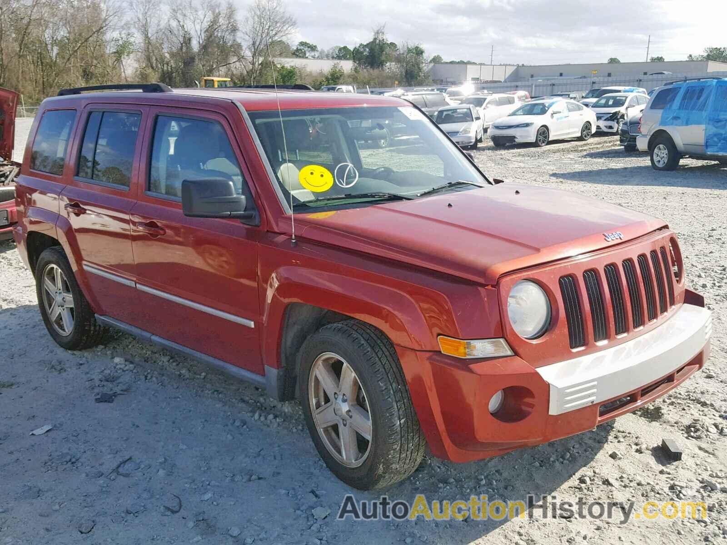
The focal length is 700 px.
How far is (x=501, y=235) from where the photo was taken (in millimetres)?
3316

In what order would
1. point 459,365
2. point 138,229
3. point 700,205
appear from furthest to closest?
1. point 700,205
2. point 138,229
3. point 459,365

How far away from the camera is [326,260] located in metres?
3.45

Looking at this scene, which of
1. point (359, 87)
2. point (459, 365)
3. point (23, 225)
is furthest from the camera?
point (359, 87)

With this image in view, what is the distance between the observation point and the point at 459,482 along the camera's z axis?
144 inches

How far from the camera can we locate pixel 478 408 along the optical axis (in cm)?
296

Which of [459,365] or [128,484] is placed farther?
[128,484]

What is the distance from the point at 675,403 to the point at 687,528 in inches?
53.1

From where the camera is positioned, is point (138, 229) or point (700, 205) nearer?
point (138, 229)

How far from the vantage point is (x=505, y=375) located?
2.92 metres

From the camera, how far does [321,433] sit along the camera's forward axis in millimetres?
3740

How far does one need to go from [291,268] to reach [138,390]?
2.06m

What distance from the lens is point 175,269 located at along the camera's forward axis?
435 cm

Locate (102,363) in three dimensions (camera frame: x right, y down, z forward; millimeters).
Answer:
(-2077, 723, 5547)

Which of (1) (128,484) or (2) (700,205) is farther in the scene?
(2) (700,205)

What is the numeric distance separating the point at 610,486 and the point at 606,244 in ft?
4.10

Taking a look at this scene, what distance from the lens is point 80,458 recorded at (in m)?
4.05

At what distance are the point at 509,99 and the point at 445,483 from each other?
2832 cm

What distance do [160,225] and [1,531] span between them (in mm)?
1901

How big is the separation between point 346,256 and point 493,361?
2.96 feet

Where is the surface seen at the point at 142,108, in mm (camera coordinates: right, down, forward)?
(-1465, -1088, 4621)

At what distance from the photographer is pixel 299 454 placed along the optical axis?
401cm

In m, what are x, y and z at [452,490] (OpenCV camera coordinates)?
(0.46, 1.12, 3.58)
